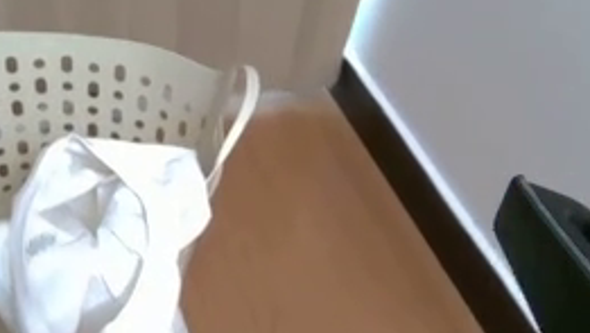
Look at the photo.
Work out how far the spot at pixel (247, 329) is from the camera's viewpoint. No need to be exact.
102 centimeters
Check whether the distance from the camera to the spot at pixel (265, 279) exceeds 300 centimeters. Yes or no?
no
Would the spot at pixel (331, 277) be more than 67 centimeters from the camera in this shot? Yes or no?
yes
Taking depth into account, what's the distance between the spot at pixel (471, 177) and the spot at pixel (247, 329)? No need to be exact.
39 centimeters
What's the camera depth reading for the spot at pixel (107, 5)? No need to be exact.
113 centimeters
Guess how far the spot at pixel (256, 245) is from the lens. No need to be exact.
114 centimeters
What's the length of the vector from the spot at pixel (107, 5) to the spot at pixel (265, 279)? No need to be exact.
49 centimeters
